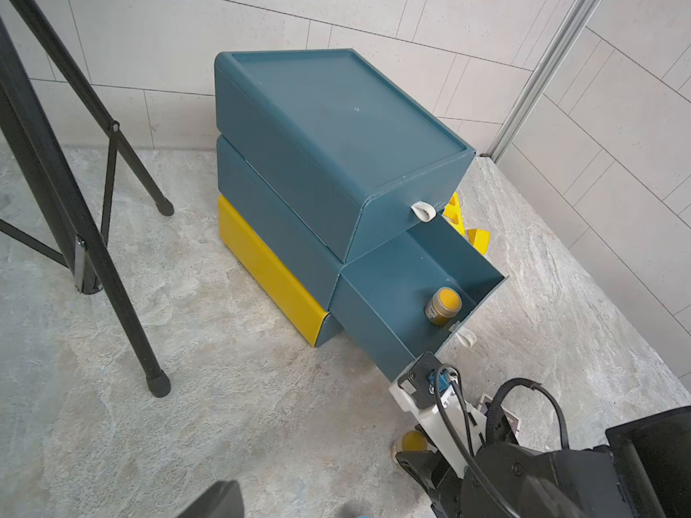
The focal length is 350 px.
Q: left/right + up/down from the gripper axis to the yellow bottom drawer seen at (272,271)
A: 12.9 cm left, then 7.2 cm down
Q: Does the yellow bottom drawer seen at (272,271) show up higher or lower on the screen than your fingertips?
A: higher
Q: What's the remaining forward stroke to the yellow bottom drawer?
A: 30.8 cm
